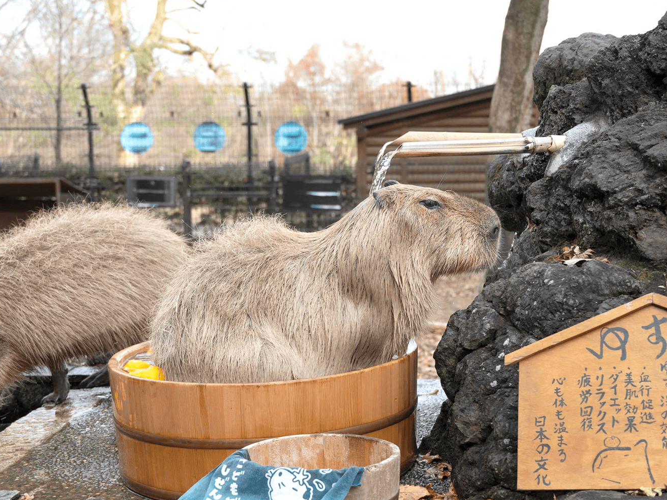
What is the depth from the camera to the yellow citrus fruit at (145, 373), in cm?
365.6
